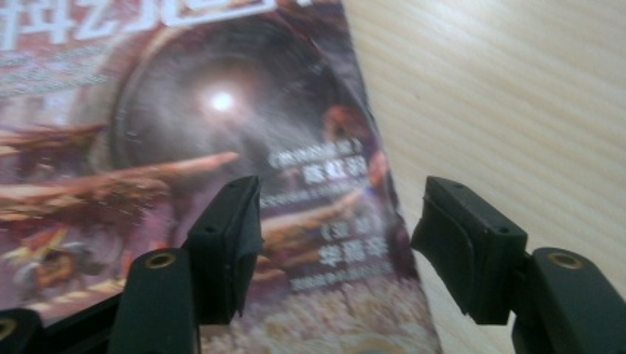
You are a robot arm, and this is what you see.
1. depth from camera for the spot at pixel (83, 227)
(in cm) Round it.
13 cm
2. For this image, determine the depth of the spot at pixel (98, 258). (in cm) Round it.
12 cm
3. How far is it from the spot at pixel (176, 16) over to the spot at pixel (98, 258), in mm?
120 mm
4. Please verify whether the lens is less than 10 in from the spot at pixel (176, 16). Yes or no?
yes
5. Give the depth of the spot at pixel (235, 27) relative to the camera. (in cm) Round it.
16 cm
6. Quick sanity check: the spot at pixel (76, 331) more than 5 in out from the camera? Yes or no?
no
